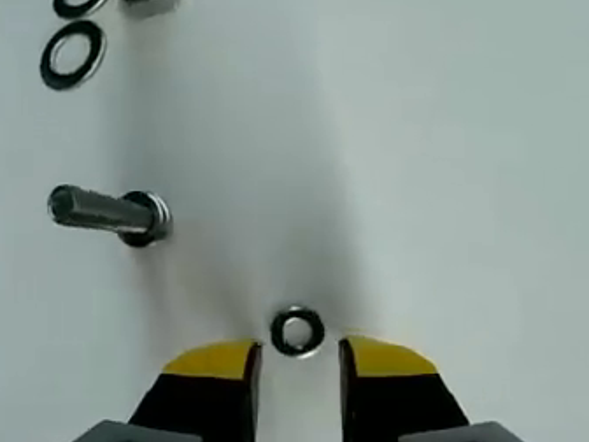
Does the small washer measure less than 3.1 centimetres from side to side?
Answer: Yes
What is the direct line distance between the white table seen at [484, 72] and the small washer seen at [295, 330]? Answer in a sentence.
Answer: As the crow flies, the white table to the small washer is 13.6 centimetres.
